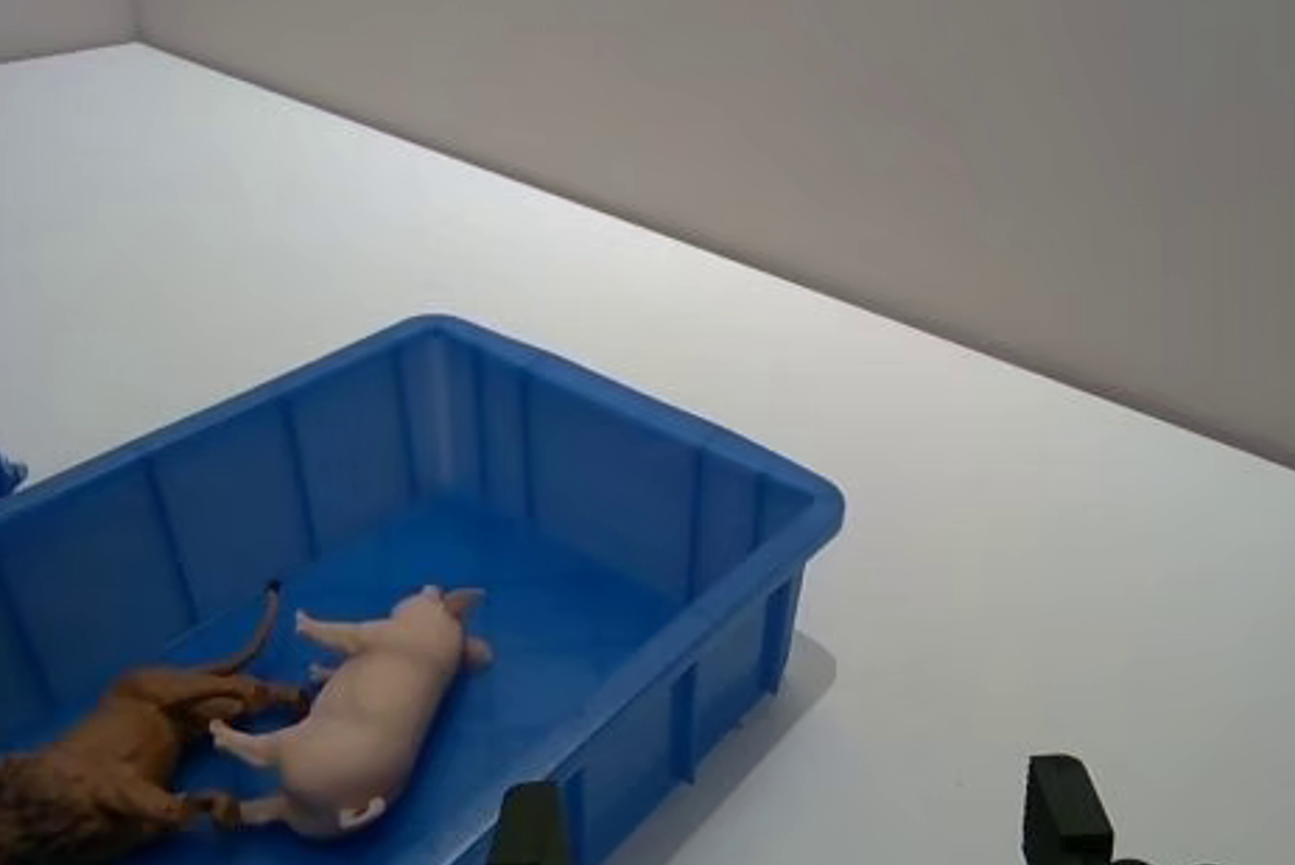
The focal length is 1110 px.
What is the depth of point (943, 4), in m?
0.509
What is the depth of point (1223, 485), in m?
0.493
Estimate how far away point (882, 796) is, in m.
0.334
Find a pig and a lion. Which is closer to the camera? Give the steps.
Pig: at (365, 712), depth ≈ 30.3 cm
Lion: at (57, 785), depth ≈ 26.3 cm
Comparison: 26.3 < 30.3
Closer to the camera: lion
